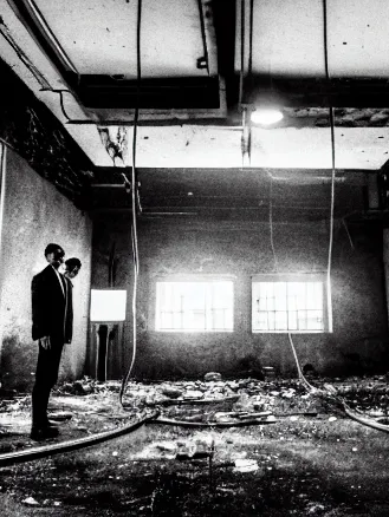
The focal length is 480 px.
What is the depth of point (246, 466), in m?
2.90
